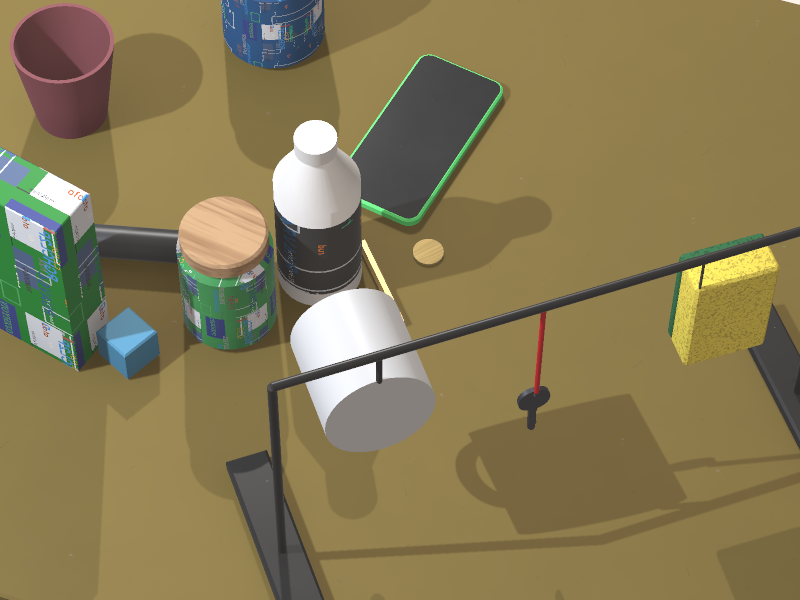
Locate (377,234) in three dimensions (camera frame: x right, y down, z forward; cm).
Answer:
(-1.7, -4.9, 198.1)

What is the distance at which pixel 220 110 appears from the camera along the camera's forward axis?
2.046 meters

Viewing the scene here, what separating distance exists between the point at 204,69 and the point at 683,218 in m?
0.389

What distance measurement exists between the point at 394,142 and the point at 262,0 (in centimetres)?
14.6

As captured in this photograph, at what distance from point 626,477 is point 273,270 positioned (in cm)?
28.7

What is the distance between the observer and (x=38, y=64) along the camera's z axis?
202.5 cm

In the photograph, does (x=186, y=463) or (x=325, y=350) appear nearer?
(x=325, y=350)

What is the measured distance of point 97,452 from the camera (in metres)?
1.873

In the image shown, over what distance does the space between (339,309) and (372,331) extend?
0.091 feet

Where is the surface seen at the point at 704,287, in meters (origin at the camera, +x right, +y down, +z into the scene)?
(0.197, -0.008, 1.730)

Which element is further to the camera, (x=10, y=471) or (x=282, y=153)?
(x=282, y=153)

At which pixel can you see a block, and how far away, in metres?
(128, 343), 1.888 metres

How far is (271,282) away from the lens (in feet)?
6.185

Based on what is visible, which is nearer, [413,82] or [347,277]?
[347,277]

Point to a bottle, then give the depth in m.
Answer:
[317, 216], 1.853 m

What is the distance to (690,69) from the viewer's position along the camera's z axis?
2.072 m

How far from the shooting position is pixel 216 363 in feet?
6.285

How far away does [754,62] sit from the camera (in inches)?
81.74

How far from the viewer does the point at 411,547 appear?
1832 millimetres
